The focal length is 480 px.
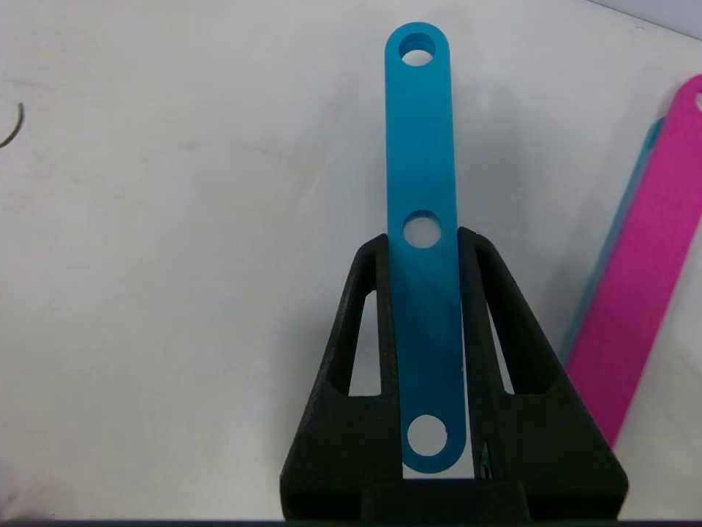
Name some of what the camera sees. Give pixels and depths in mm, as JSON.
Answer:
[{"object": "blue strip", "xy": [420, 146], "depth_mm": 130}]

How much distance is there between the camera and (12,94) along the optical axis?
172 mm

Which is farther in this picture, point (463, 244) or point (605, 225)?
point (605, 225)

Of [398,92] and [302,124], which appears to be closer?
[398,92]

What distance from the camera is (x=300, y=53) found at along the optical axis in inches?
6.58

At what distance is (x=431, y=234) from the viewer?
0.131 metres

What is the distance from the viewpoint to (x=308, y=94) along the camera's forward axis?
0.164 m

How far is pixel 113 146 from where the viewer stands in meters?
0.166

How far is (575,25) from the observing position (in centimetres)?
16.2

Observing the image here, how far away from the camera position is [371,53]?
16.5cm

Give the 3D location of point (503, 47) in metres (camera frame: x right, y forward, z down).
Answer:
(0.053, 0.162, -0.075)

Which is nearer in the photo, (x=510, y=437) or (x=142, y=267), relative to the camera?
(x=510, y=437)

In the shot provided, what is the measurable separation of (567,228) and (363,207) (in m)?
0.066

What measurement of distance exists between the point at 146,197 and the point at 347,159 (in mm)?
67

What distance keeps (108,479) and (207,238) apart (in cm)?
7.8

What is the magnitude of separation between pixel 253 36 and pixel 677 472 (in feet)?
0.643

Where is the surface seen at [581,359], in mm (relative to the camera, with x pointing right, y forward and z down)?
(65, 129, 27)

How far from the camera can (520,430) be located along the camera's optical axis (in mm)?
78
